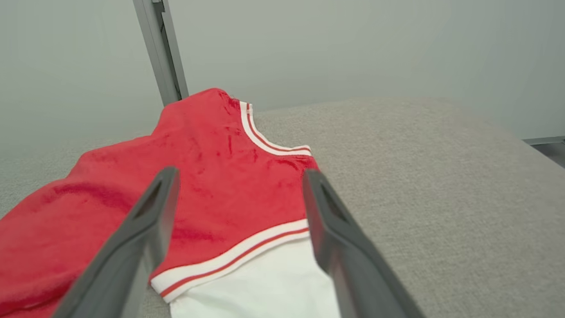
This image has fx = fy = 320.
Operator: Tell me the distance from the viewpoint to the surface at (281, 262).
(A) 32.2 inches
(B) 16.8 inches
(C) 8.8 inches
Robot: C
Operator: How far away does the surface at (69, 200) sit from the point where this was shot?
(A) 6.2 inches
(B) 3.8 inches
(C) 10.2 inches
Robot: C
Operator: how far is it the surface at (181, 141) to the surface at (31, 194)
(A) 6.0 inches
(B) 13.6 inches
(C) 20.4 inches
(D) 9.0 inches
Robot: A
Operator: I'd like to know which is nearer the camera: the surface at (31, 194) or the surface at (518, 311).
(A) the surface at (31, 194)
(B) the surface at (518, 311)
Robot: B
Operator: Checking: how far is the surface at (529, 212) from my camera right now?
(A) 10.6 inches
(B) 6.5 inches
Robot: A
